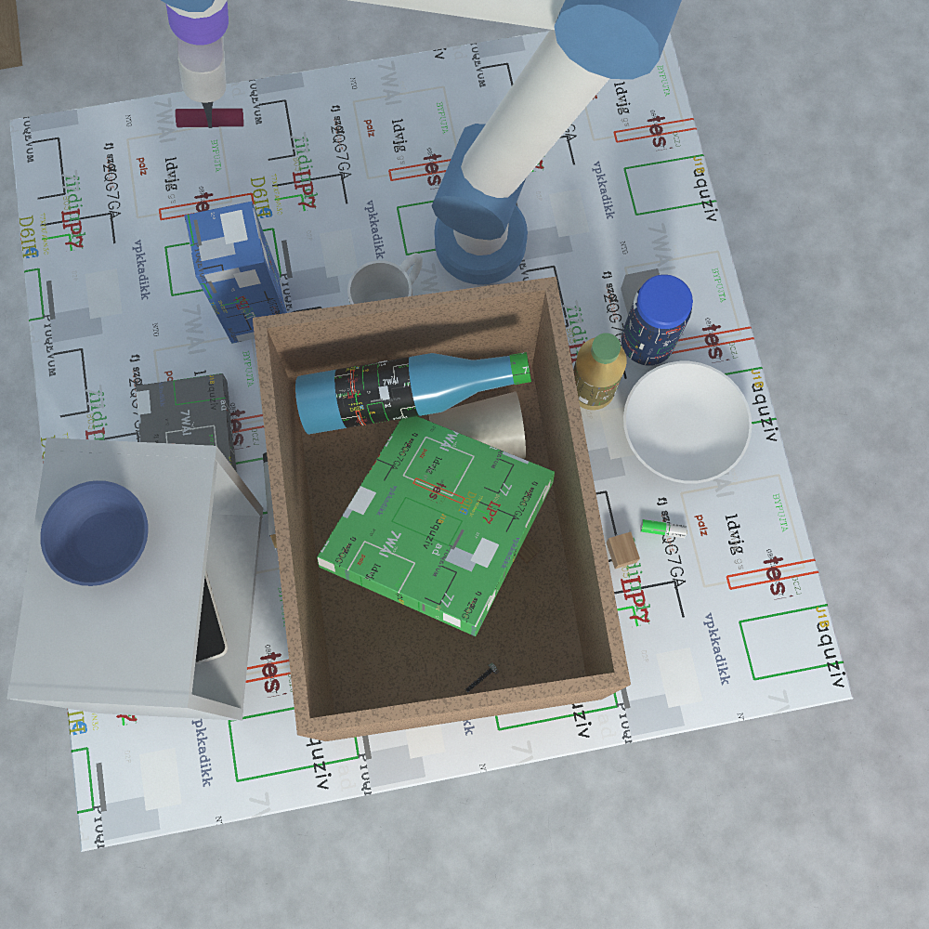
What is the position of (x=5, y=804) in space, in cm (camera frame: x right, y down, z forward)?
(-75.4, 55.9, 186.5)

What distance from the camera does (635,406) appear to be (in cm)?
129.5

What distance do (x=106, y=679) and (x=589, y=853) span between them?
1100 millimetres

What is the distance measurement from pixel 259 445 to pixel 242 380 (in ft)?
0.27

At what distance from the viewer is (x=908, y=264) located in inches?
83.53

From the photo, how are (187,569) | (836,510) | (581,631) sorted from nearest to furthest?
(187,569) → (581,631) → (836,510)

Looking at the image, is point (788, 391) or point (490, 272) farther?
point (788, 391)

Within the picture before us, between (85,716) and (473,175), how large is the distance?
0.71 meters

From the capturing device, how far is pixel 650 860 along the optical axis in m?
1.84

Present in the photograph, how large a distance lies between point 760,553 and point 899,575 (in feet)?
2.70

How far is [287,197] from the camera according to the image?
138.4cm

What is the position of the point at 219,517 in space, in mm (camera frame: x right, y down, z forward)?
(-273, 60, 1267)

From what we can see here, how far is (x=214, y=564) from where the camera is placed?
125.3cm

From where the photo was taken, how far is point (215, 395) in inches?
50.70

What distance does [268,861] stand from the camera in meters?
1.84

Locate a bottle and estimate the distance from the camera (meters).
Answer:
[599,371], 1.211 meters

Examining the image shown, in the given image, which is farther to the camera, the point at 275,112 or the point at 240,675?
the point at 275,112

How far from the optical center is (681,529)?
4.143 feet

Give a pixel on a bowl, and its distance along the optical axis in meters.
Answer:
(687,422), 1.306 meters
